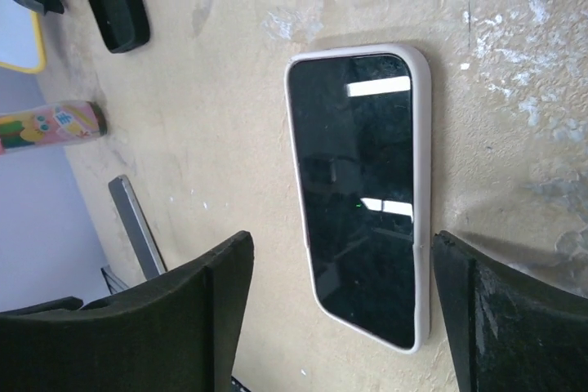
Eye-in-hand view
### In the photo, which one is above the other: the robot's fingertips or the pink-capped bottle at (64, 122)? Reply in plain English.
The pink-capped bottle at (64, 122) appears above the robot's fingertips in the photo.

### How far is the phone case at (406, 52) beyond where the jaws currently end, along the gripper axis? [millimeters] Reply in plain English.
The approach-axis offset between the TCP and the phone case at (406, 52) is 42 mm.

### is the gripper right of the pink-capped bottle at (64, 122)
Yes.

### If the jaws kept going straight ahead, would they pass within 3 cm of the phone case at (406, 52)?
No.

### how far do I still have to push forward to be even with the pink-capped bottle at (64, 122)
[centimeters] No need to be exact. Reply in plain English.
Only counting the approach direction, the pink-capped bottle at (64, 122) is forward of the fingertip plane by 22 cm.

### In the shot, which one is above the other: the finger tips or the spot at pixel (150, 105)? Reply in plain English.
In the shot, the spot at pixel (150, 105) is above the finger tips.

